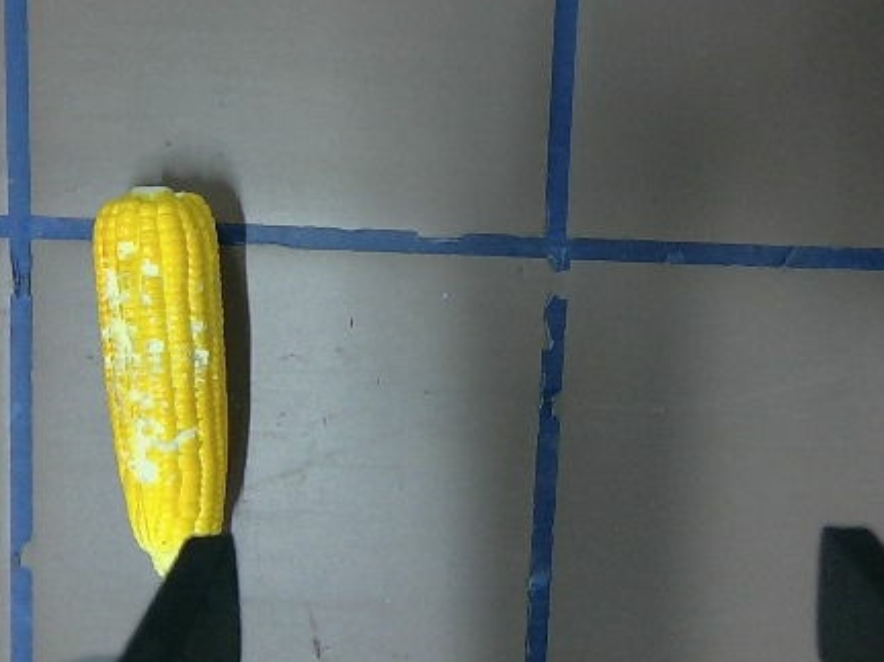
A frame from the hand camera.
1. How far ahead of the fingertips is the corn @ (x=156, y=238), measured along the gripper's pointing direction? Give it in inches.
9 in
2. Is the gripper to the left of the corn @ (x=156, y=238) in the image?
nope
